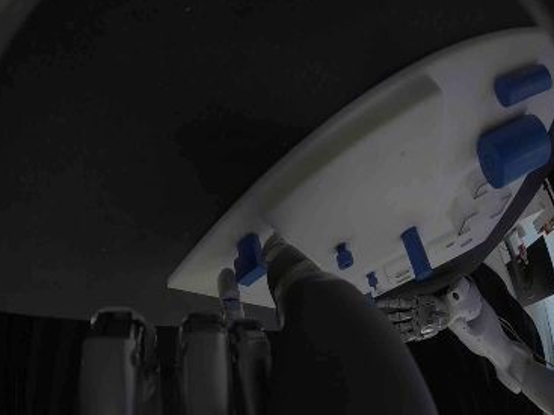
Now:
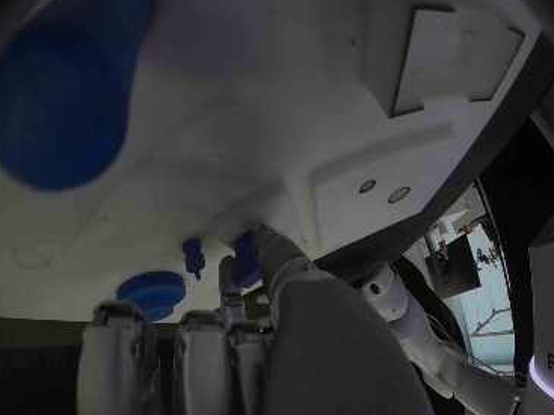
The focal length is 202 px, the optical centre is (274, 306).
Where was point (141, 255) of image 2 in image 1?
[350, 278]
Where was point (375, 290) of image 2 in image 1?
[456, 297]
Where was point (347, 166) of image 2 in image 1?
[441, 240]
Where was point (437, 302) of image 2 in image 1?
[518, 309]
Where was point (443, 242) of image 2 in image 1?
[522, 246]
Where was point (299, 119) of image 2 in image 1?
[426, 232]
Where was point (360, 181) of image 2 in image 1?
[446, 244]
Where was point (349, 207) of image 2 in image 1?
[440, 252]
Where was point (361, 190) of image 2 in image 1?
[446, 246]
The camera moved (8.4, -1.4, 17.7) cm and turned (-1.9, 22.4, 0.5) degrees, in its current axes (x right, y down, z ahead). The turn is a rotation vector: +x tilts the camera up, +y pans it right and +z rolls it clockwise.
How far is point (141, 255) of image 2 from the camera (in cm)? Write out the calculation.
Match in image 1: (350, 278)
Lens distortion: too large to triangulate
Depth ≈ 11.6 cm
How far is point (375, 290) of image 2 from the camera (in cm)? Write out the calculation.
Match in image 1: (456, 297)
Lens distortion: too large to triangulate
Depth ≈ 32.2 cm
